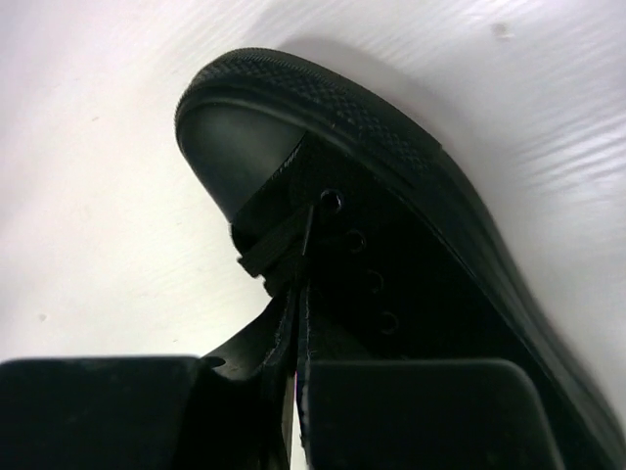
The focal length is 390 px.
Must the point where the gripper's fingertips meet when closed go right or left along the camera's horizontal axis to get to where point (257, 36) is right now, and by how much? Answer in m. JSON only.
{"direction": "left", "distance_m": 0.020}

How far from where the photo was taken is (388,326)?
155 mm

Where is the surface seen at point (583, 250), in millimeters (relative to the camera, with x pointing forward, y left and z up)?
(152, -107, -5)

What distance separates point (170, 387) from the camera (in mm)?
33

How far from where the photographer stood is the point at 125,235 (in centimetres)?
27.2

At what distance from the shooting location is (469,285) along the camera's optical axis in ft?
0.447

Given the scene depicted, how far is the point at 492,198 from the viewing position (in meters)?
0.158

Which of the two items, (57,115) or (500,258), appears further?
(57,115)

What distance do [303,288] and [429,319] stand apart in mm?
54

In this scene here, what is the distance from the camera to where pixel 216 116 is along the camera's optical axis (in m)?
0.143

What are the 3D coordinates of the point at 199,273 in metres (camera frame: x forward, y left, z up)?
(0.255, 0.077, -0.024)

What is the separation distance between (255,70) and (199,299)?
0.577 ft

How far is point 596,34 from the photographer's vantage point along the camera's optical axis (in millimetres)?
123

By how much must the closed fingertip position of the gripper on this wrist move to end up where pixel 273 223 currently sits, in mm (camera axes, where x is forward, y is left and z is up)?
(6, 11, 25)

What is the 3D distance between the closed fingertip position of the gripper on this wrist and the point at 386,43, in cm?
10.0

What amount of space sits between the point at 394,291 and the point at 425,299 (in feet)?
0.039

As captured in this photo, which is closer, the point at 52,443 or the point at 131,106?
the point at 52,443

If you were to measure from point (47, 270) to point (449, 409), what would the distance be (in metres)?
0.397

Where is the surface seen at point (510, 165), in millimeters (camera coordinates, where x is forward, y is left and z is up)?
(150, -76, 28)

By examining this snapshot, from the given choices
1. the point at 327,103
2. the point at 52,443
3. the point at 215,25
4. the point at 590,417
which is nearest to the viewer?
the point at 52,443

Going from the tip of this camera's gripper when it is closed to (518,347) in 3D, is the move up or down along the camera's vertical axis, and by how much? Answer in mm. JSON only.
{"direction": "down", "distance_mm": 21}

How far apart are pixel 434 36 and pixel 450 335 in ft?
0.368

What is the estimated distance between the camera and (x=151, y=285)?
0.285 metres

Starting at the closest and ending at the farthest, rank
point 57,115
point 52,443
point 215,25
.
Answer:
point 52,443 → point 215,25 → point 57,115

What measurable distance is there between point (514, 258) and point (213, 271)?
0.173m

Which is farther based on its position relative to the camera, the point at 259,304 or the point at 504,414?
the point at 259,304

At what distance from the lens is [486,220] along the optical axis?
0.149 m
